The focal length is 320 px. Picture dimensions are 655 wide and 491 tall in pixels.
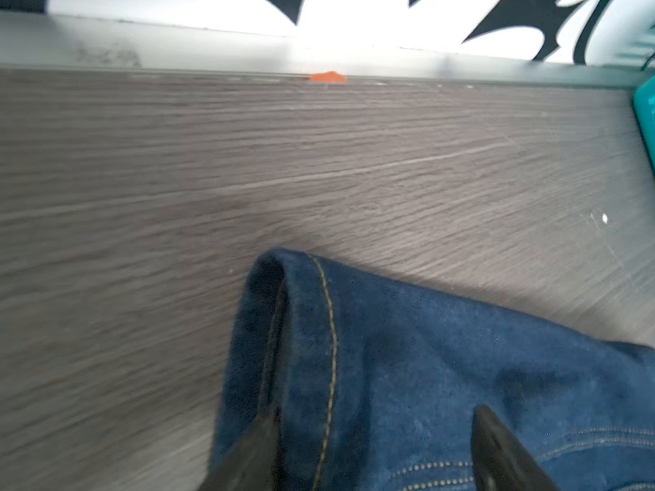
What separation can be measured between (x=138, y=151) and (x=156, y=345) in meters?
0.065

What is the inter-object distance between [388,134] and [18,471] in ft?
0.581

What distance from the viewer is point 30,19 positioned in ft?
0.458

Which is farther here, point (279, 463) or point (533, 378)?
point (533, 378)

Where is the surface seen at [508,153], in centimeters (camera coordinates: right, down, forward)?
(12.5, -5.9, 20.3)

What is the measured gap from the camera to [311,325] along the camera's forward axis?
10.7cm

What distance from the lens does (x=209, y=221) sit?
130 millimetres

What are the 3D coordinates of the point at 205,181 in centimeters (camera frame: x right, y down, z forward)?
(-4.6, -2.4, 13.3)

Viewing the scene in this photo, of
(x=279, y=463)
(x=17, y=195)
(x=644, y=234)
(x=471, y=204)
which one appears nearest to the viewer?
(x=279, y=463)

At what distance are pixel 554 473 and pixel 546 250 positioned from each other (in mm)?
123

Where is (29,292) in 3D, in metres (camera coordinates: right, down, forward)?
(-0.087, 0.013, 0.109)

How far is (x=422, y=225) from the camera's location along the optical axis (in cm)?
16.6

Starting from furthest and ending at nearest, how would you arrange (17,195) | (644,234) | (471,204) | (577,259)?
(644,234)
(577,259)
(471,204)
(17,195)

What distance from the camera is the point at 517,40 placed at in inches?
9.15

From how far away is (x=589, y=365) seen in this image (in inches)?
6.68

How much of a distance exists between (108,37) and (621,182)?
1.222 feet

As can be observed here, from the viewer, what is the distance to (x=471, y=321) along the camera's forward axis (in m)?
0.149

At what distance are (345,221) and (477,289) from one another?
86 mm

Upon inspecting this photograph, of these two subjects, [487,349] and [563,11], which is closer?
[487,349]

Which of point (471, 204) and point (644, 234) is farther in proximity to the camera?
point (644, 234)

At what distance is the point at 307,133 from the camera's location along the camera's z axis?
152 mm

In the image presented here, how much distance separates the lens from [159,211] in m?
0.125

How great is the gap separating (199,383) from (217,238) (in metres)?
0.049
